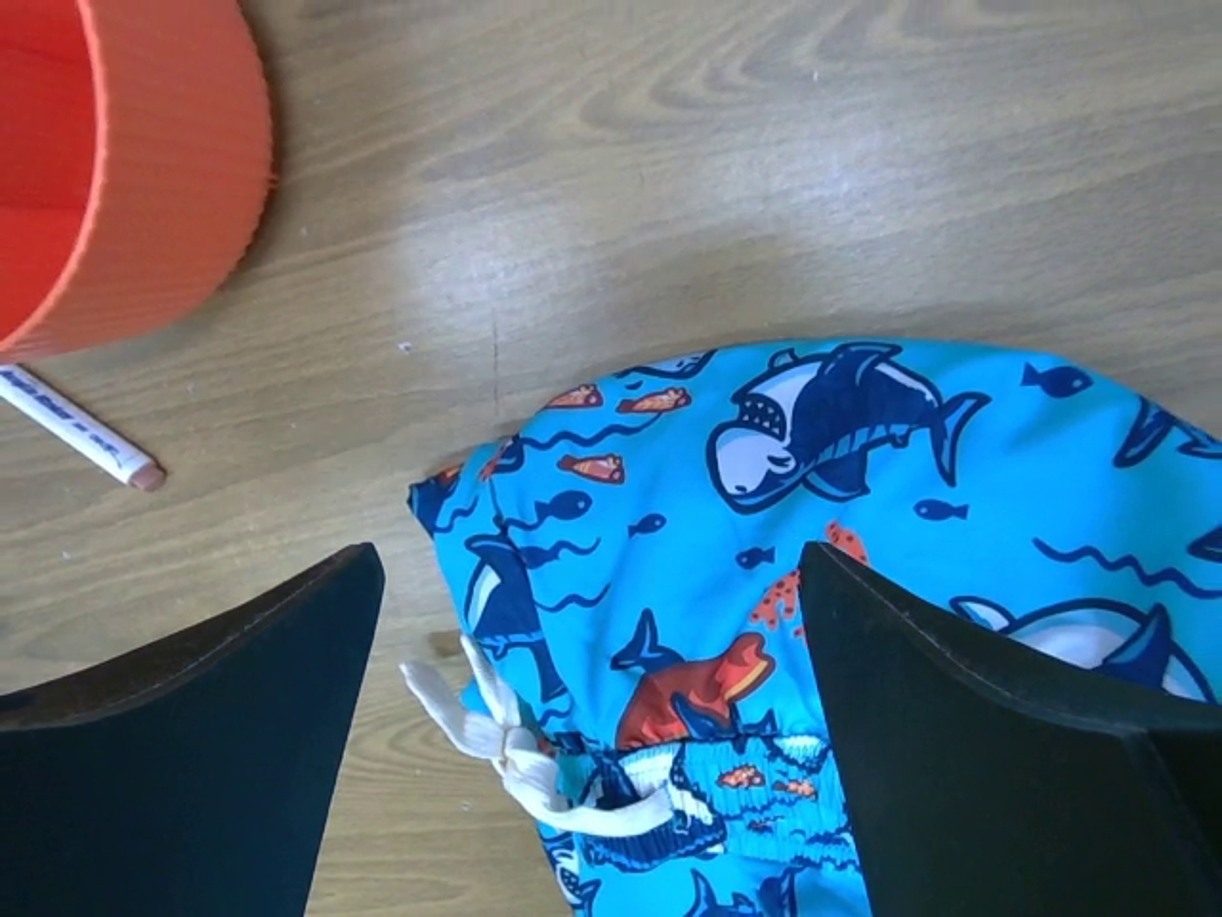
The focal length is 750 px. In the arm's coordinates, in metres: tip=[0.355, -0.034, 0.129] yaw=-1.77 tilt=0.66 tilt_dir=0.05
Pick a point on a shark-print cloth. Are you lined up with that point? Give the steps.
Shark-print cloth: at (621, 543)
Going straight down, the gripper lands at: (645, 465)
Gap right in the picture ≈ -0.007 m
Gap up in the picture ≈ -0.024 m
Picture right, in the arm's axes = (cos(yaw), sin(yaw)) = (cos(-1.77), sin(-1.77)) = (-0.198, -0.980)
Picture up, in the arm's axes = (-sin(yaw), cos(yaw)) = (0.980, -0.198)
Move = gap right · picture right + gap up · picture up = -0.007 · (-0.198, -0.980) + (-0.024) · (0.980, -0.198) = (-0.022, 0.012) m
New position = tip + move = (0.355, -0.034) + (-0.022, 0.012) = (0.333, -0.022) m
Length of the move = √((-0.022)² + 0.012²) = 0.025 m
Lined up (within 0.02 m)? 0.025 ≥ 0.02, so no
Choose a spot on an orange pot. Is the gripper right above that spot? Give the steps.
Orange pot: at (134, 100)
Going straight down, the gripper lands at: (645, 465)
Gap right in the picture ≈ -0.114 m
Gap up in the picture ≈ 0.097 m
Picture right, in the arm's axes = (cos(yaw), sin(yaw)) = (cos(-1.77), sin(-1.77)) = (-0.198, -0.980)
Picture up, in the arm's axes = (-sin(yaw), cos(yaw)) = (0.980, -0.198)
Move = gap right · picture right + gap up · picture up = -0.114 · (-0.198, -0.980) + 0.097 · (0.980, -0.198) = (0.118, 0.093) m
New position = tip + move = (0.355, -0.034) + (0.118, 0.093) = (0.473, 0.059) m
Length of the move = √(0.118² + 0.093²) = 0.150 m
Lined up (within 0.02 m)? 0.150 ≥ 0.02, so no
